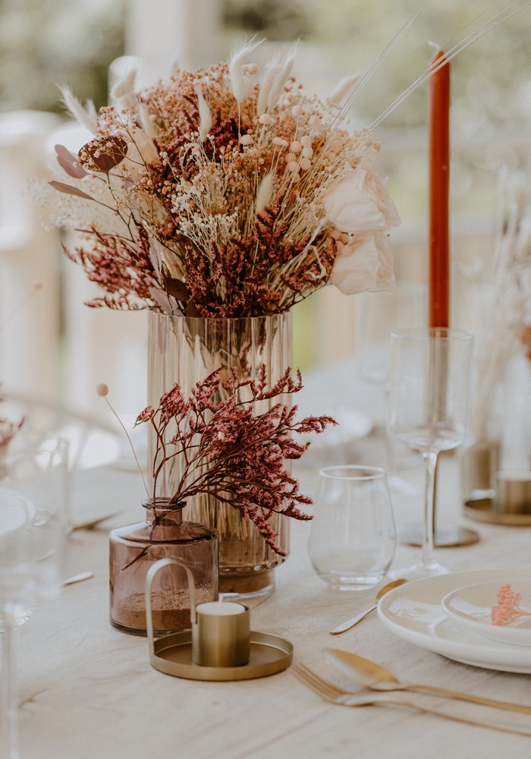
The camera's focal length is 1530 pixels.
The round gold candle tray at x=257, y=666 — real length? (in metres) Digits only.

0.11

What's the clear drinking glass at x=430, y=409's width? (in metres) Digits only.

0.07

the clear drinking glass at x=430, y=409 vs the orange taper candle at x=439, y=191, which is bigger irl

orange taper candle

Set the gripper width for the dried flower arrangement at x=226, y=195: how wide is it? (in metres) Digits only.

0.28

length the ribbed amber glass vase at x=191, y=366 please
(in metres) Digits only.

0.23

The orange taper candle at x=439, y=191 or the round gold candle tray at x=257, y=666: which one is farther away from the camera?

orange taper candle

